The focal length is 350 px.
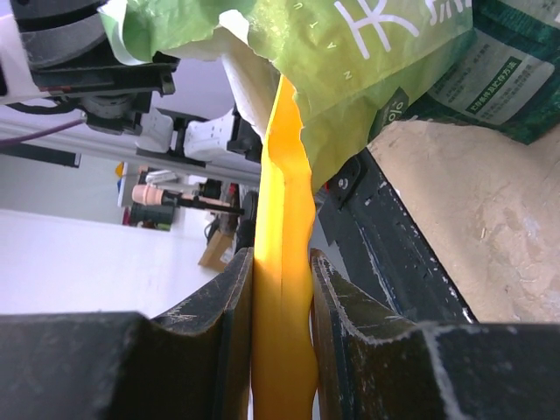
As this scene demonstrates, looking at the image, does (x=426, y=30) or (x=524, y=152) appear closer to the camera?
(x=426, y=30)

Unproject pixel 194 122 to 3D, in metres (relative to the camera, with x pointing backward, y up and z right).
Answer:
(-0.591, 0.159, -0.159)

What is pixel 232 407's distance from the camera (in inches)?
3.05

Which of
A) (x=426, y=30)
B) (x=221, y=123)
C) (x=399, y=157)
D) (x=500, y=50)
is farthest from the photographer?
(x=221, y=123)

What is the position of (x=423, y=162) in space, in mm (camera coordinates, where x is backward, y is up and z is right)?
(-324, 50, 128)

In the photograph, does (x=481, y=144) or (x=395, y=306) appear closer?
(x=481, y=144)

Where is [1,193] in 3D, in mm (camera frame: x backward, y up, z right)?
(-2662, 169, -2237)

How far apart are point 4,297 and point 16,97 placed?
2459 millimetres

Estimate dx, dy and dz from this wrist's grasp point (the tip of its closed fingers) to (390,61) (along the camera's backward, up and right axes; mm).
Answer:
(-4, 87, 48)

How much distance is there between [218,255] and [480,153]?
2.631 m

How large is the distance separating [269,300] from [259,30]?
4.37 inches

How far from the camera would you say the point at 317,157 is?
158mm

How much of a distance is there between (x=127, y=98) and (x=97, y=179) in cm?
340.1

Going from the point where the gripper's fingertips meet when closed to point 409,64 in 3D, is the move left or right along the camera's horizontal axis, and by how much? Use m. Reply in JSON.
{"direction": "right", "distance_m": 0.057}

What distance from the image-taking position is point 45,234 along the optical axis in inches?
96.62

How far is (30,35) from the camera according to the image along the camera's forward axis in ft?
0.720

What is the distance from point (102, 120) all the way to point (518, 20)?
368mm

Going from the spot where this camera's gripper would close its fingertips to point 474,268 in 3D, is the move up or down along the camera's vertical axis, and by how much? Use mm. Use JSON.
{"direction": "down", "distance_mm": 21}

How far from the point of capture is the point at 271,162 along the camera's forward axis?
15.1cm

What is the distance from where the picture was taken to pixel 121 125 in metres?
0.378

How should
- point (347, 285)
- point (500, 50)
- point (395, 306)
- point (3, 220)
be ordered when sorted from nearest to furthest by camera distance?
point (347, 285)
point (500, 50)
point (395, 306)
point (3, 220)

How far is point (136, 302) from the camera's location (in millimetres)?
2370

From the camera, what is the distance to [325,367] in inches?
3.31

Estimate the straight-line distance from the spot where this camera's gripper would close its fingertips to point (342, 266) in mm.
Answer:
283

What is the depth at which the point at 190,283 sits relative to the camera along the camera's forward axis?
263.7 centimetres

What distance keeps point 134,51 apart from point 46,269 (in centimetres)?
264.5

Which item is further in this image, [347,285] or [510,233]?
[510,233]
